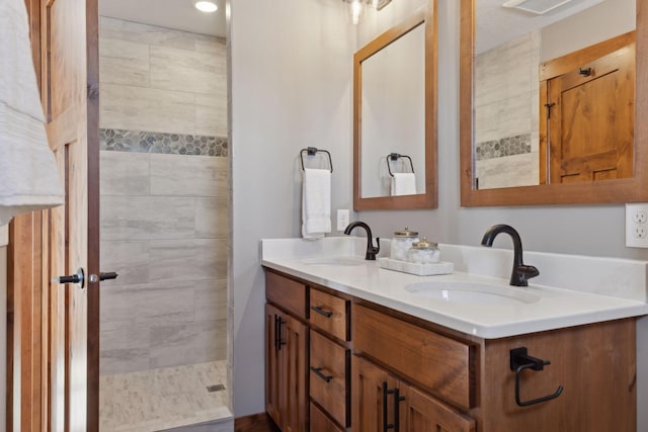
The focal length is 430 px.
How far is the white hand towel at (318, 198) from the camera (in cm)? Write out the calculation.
Endpoints: (316, 168), (316, 237)
Physical size ~ 35.5 cm
Apparent size = 237 - 168 = 69 px
Depth = focal length * physical size / apparent size = 430 * 35.5 / 69 = 221.2 cm
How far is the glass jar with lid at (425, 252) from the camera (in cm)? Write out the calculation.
Endpoints: (408, 252), (440, 252)
Physical size ~ 12.2 cm
Apparent size = 440 - 408 = 32 px
Depth = focal length * physical size / apparent size = 430 * 12.2 / 32 = 163.9 cm
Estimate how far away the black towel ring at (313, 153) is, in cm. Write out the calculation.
Endpoints: (299, 159), (331, 159)
Physical size ~ 17.4 cm
Apparent size = 331 - 299 = 32 px
Depth = focal length * physical size / apparent size = 430 * 17.4 / 32 = 233.8 cm
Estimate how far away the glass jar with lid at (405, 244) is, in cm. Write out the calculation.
Endpoints: (405, 227), (405, 260)
Physical size ~ 13.3 cm
Apparent size = 260 - 227 = 33 px
Depth = focal length * physical size / apparent size = 430 * 13.3 / 33 = 173.3 cm
